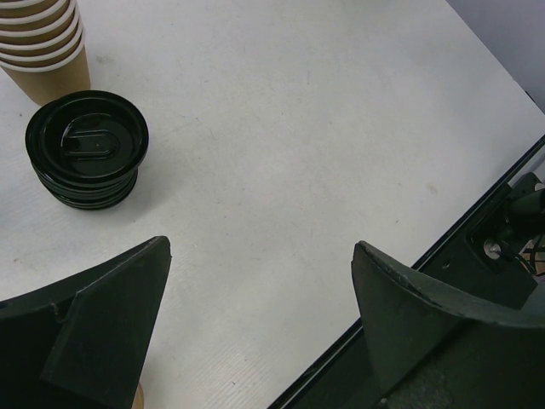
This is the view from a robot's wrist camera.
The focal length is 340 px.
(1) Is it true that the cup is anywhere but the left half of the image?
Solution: no
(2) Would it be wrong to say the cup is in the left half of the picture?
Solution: no
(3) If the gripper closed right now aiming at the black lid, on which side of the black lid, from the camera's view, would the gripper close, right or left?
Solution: right
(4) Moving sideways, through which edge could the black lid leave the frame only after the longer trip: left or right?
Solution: right
